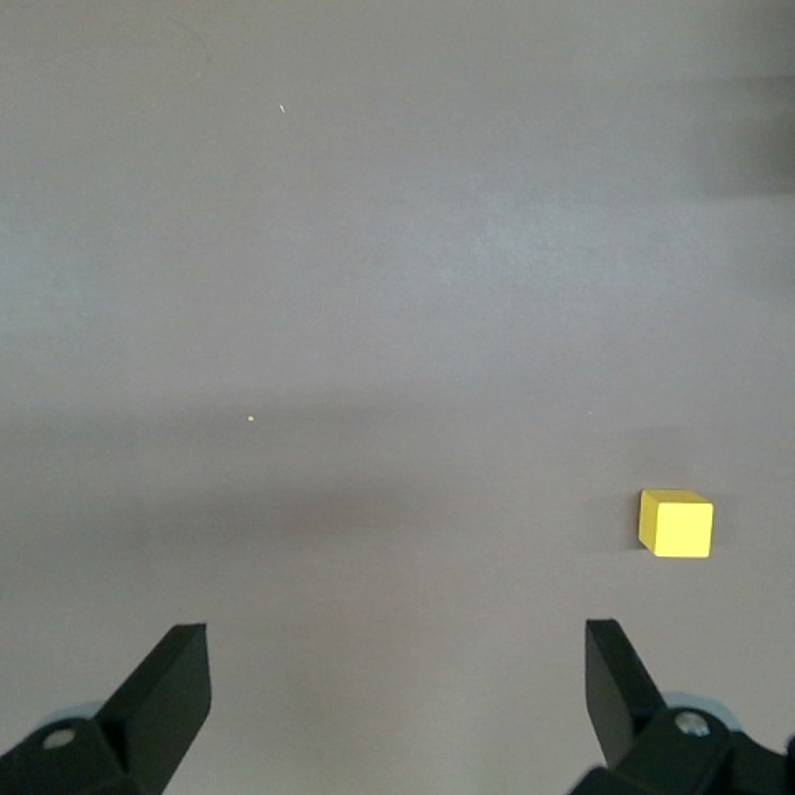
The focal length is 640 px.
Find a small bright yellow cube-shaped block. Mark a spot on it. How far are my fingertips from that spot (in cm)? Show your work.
Where the fingertips would meet: at (397, 633), depth ≈ 16.4 cm
Small bright yellow cube-shaped block: at (673, 517), depth ≈ 56.7 cm
Forward = object depth - fingertip depth = 56.7 - 16.4 = 40.3 cm
Right of the fingertips ≈ 21.8 cm
Down from the fingertips ≈ 4.4 cm
Distance = √(forward² + right² + down²) = √(40.3² + 21.8² + 4.4²) = 46.0 cm
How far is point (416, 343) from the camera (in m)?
0.583
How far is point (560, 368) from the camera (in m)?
0.590
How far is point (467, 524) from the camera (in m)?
0.607
